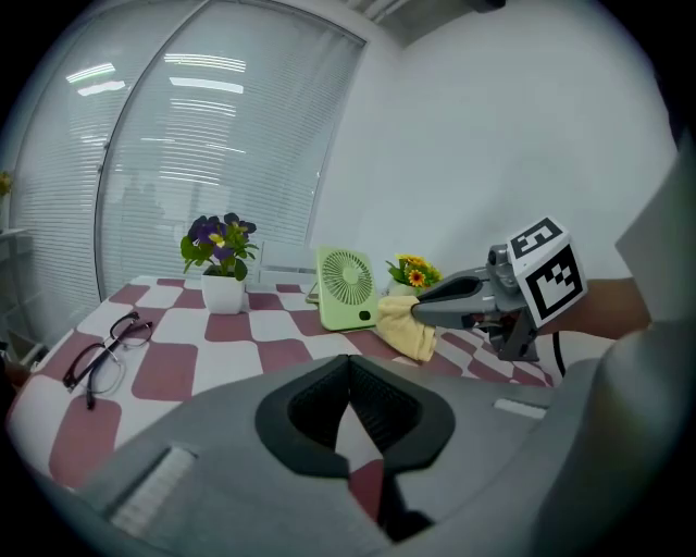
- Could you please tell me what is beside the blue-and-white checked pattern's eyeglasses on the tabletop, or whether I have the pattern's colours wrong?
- The checked pattern is reddish-brown and white, not blue.
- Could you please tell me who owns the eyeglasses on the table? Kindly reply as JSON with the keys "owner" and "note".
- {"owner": null, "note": "The photo can't show who owns the eyeglasses."}
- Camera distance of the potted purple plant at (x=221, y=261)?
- approximately 8.0in
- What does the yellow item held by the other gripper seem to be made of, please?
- Soft fabric, like cloth
